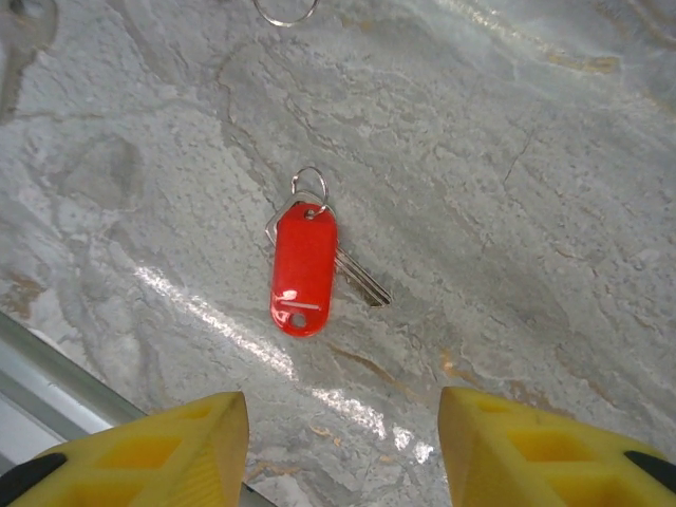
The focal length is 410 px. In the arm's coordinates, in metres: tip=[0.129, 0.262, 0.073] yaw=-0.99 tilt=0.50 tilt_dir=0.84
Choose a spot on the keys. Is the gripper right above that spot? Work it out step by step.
Keys: at (361, 280)
Spot straight below the gripper: (365, 356)
Offset right in the image ≈ -0.001 m
Offset up in the image ≈ 0.028 m
Image right, in the arm's axes = (cos(yaw), sin(yaw)) = (cos(-0.99), sin(-0.99)) = (0.549, -0.836)
Image up, in the arm's axes = (-sin(yaw), cos(yaw)) = (0.836, 0.549)
Move = offset right · image right + offset up · image up = -0.001 · (0.549, -0.836) + 0.028 · (0.836, 0.549) = (0.023, 0.016) m
New position = tip + move = (0.129, 0.262) + (0.023, 0.016) = (0.152, 0.278) m
Distance to move = √(0.023² + 0.016²) = 0.028 m
Lined up (within 0.02 m)? 0.028 ≥ 0.02, so no
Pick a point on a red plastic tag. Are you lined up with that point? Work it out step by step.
Red plastic tag: at (304, 269)
Spot straight below the gripper: (365, 356)
Offset right in the image ≈ -0.020 m
Offset up in the image ≈ 0.033 m
Image right, in the arm's axes = (cos(yaw), sin(yaw)) = (cos(-0.99), sin(-0.99)) = (0.549, -0.836)
Image up, in the arm's axes = (-sin(yaw), cos(yaw)) = (0.836, 0.549)
Move = offset right · image right + offset up · image up = -0.020 · (0.549, -0.836) + 0.033 · (0.836, 0.549) = (0.017, 0.035) m
New position = tip + move = (0.129, 0.262) + (0.017, 0.035) = (0.146, 0.297) m
Distance to move = √(0.017² + 0.035²) = 0.039 m
Lined up (within 0.02 m)? 0.039 ≥ 0.02, so no
